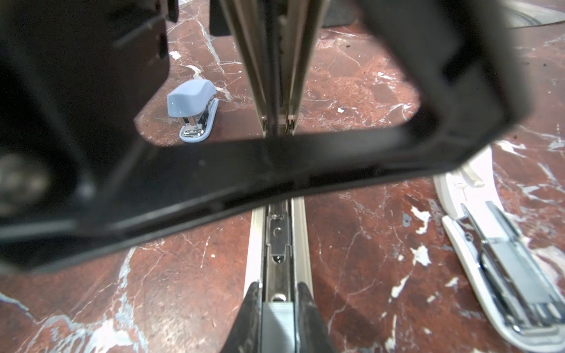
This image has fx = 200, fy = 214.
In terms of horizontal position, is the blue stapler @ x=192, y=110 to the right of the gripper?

Nope

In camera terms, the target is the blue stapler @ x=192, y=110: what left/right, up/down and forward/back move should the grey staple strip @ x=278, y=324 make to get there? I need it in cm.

left by 6.9, up by 10.9, forward by 8.0

